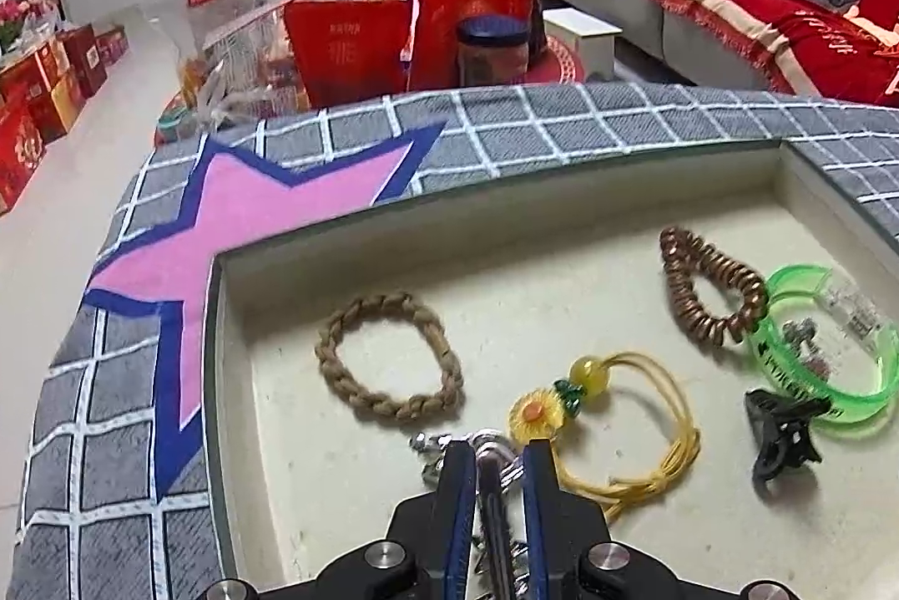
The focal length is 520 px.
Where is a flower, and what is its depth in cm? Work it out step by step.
Pixel: (539, 414)
Endpoints: (508, 422), (565, 408)
Size in the image = √((565 − 508)² + (422 − 408)²) = 59 px
Physical size ≈ 1.8 cm
Distance = focal length × physical size / size in the image = 520 × 1.8 / 59 = 15.9 cm
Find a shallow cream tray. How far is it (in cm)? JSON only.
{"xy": [539, 270], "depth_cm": 21.2}
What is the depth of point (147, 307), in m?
0.199
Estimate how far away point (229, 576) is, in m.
0.103
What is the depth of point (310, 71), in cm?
55.7
